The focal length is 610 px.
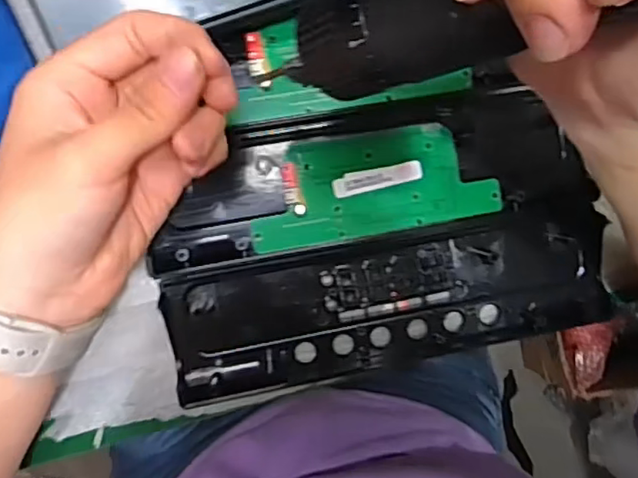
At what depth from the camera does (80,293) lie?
0.241m

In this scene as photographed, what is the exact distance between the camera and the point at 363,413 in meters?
0.484

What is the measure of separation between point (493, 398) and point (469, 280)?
285mm

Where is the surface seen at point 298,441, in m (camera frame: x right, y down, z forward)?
(-0.015, 0.150, 0.443)

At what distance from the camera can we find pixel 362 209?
13.12 inches

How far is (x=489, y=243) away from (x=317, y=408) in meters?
0.217

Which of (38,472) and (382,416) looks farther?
(38,472)

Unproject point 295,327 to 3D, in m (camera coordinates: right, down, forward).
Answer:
(-0.013, 0.050, 0.341)

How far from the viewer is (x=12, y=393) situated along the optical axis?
0.250m

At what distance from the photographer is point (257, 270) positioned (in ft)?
1.087

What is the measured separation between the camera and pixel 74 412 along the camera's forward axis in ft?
1.110

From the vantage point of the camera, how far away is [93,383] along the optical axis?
33.9 centimetres

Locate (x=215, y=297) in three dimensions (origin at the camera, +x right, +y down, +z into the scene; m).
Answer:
(-0.056, 0.032, 0.335)

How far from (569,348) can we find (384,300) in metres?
0.695

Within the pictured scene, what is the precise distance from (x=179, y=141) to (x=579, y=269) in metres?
0.243

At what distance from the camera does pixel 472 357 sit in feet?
1.894

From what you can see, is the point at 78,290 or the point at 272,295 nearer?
the point at 78,290

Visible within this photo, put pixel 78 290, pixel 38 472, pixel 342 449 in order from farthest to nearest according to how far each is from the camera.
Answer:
pixel 38 472
pixel 342 449
pixel 78 290

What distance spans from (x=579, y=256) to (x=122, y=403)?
0.899ft

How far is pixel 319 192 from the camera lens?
33.1cm

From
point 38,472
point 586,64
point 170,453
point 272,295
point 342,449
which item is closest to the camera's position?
point 586,64

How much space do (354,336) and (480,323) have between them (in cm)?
7.4

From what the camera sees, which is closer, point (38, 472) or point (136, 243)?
point (136, 243)
